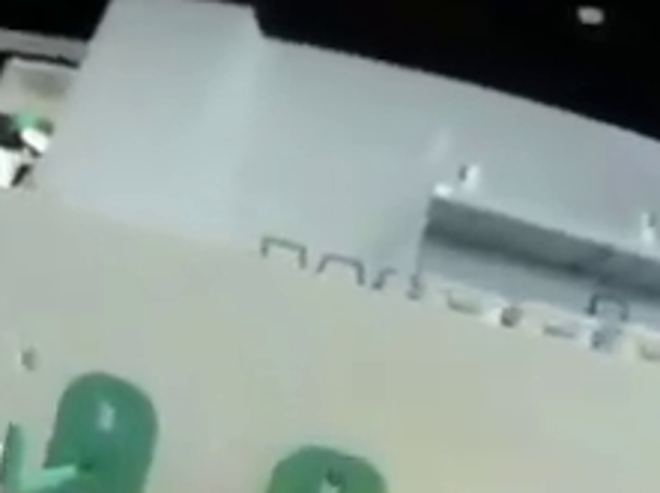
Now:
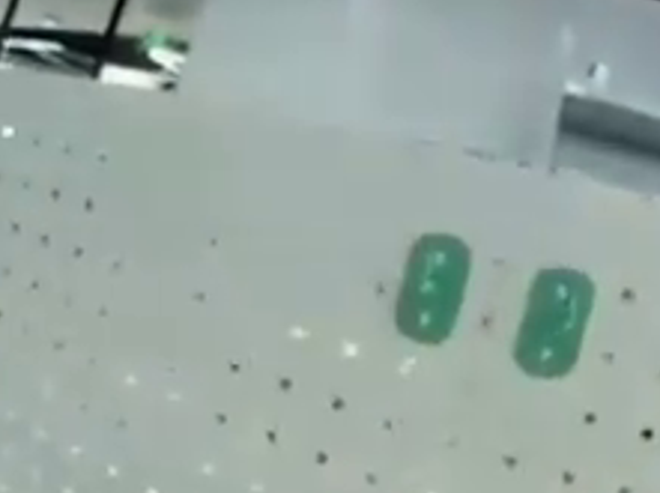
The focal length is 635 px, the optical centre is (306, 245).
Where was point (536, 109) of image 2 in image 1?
[403, 212]
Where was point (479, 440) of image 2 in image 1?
out of view
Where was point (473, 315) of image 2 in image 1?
out of view
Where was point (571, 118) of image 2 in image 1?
[440, 222]
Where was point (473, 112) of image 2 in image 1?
[338, 213]
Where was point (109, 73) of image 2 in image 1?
out of view
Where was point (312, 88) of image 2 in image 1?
[173, 180]
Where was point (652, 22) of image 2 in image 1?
[530, 126]
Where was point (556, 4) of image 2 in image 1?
[432, 105]
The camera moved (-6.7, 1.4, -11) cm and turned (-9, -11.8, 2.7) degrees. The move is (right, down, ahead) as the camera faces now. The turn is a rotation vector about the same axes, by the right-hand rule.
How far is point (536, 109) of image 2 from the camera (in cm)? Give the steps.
Match in image 1: (403, 212)
Lens distortion: too large to triangulate
Estimated depth ~ 257.4 cm
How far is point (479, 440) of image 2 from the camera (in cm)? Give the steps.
Match in image 1: out of view, so can't triangulate
Estimated depth ~ 24.3 cm
